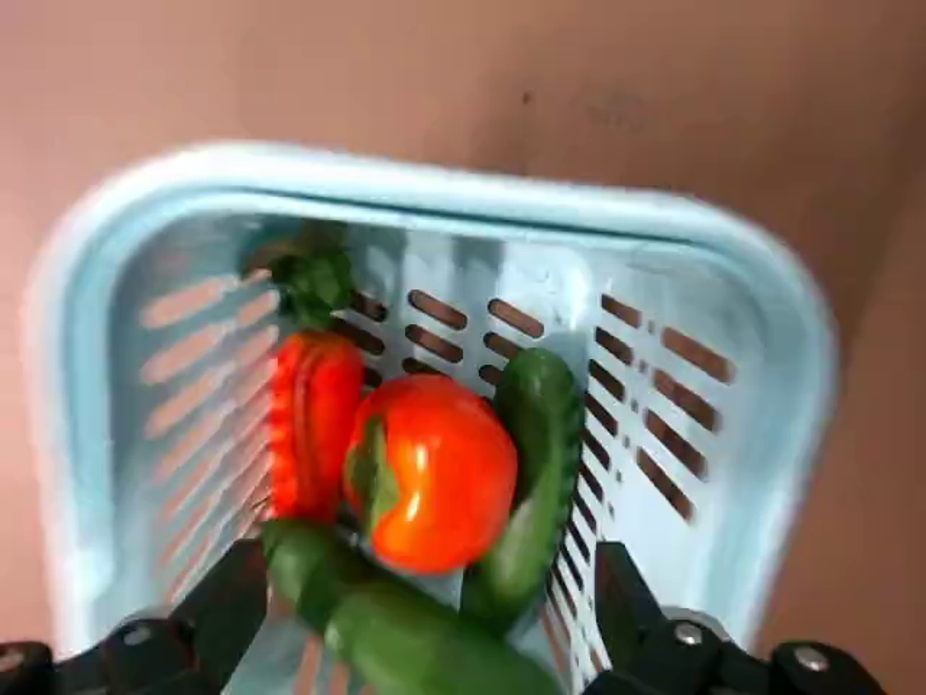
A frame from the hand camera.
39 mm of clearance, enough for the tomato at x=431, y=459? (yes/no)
no

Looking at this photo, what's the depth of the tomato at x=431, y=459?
22.9 cm

